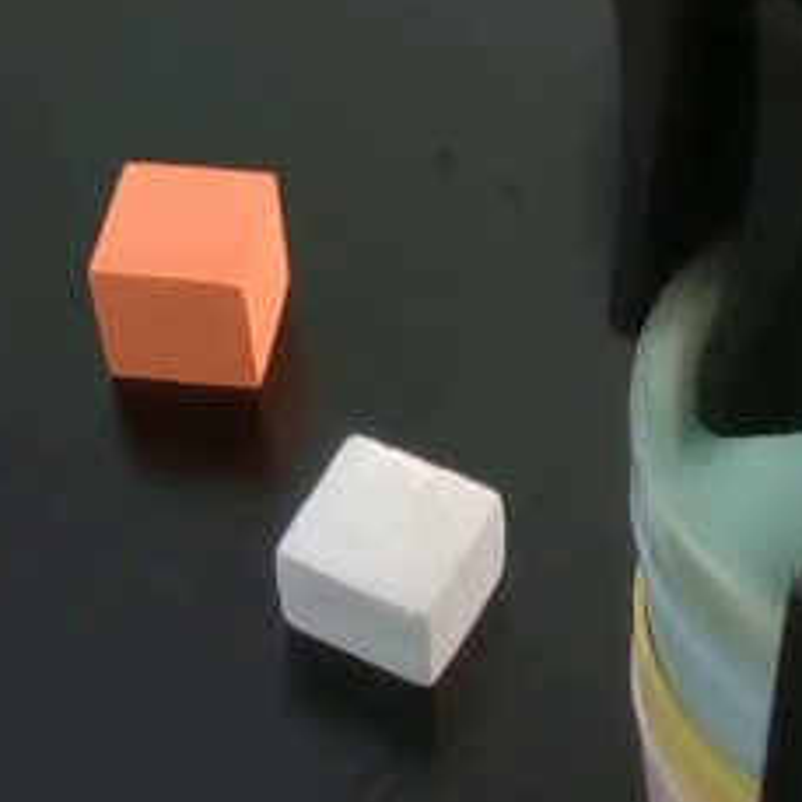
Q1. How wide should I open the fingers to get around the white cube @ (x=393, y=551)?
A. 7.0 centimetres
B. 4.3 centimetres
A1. B

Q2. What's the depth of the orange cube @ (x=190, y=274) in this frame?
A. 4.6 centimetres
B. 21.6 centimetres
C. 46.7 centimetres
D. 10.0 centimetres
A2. C

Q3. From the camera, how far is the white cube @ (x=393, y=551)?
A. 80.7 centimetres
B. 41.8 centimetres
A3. B

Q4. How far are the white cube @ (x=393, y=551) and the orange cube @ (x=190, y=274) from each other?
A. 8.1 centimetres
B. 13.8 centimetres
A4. A

